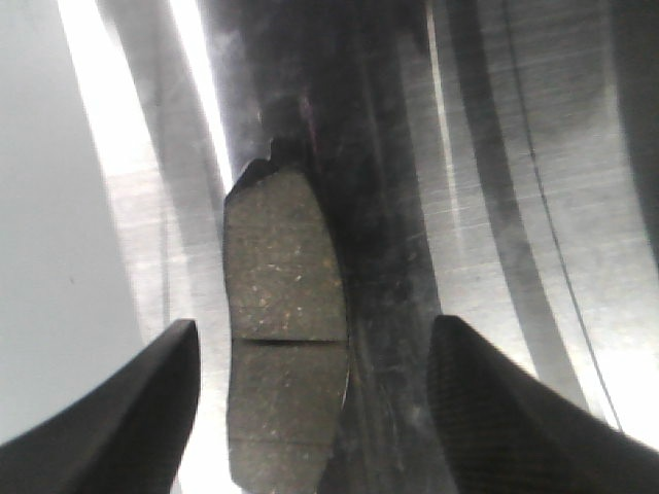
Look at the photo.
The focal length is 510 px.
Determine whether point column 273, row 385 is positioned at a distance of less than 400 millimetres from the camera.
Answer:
Yes.
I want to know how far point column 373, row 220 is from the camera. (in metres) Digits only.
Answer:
0.183
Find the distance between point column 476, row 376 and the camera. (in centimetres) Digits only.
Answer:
9.4
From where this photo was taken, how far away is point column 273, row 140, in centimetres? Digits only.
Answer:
17.4
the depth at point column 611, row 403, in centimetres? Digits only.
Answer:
16.6
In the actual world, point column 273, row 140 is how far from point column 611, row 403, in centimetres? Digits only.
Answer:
14.1
